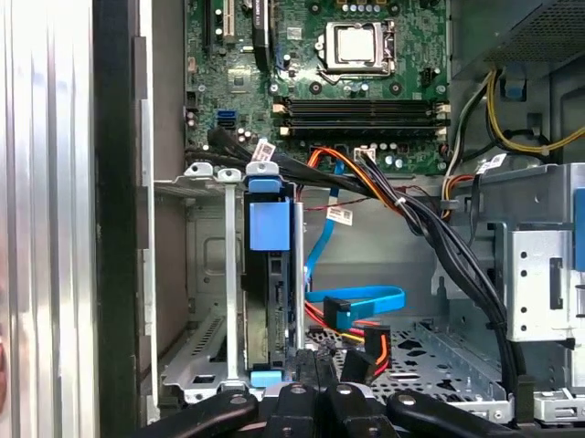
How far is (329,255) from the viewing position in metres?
0.356

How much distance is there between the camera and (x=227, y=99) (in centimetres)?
33.2

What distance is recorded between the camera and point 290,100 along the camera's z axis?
0.324 metres

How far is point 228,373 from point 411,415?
120 millimetres

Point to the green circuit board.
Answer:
(320, 82)

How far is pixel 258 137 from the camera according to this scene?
1.092 feet

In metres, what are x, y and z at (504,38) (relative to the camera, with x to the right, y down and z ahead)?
(0.160, -0.140, 0.269)

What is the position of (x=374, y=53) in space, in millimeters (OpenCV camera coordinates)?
(77, -158, 332)

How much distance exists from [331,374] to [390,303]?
59mm

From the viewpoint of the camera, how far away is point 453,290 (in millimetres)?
298

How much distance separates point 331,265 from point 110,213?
0.225 meters

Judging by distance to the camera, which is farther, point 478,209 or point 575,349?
point 478,209

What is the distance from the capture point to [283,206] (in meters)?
0.197

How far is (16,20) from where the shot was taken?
0.345m

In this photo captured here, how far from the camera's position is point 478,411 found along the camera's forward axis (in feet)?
0.620

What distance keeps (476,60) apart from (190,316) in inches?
13.55

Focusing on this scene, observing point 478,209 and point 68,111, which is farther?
point 68,111

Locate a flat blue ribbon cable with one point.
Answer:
(356,306)

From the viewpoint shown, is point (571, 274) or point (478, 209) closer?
point (571, 274)
